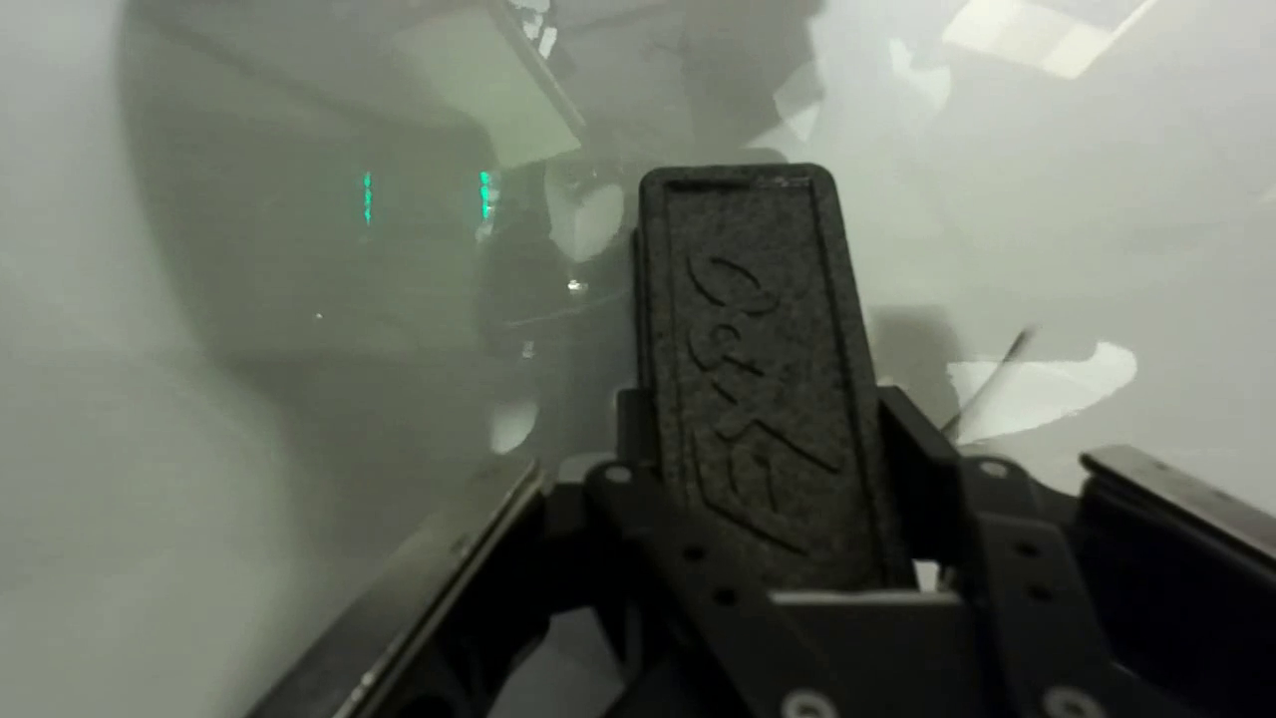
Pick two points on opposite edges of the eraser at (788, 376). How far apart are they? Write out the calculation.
Actual size ≈ 4.7 cm
Endpoints: (654, 401), (871, 362)
Size in pixels = √((871 − 654)² + (401 − 362)²) = 220 px
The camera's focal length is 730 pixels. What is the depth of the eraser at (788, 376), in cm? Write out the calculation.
Distance from the camera = focal length × actual size / size in pixels = 730 × 4.7 / 220 = 15.6 cm
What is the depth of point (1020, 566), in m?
0.09
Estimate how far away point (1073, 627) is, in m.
0.08
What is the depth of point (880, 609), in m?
0.09
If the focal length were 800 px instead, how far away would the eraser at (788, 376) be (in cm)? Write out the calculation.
Distance from the camera = focal length × actual size / size in pixels = 800 × 4.7 / 220 = 17.1 cm
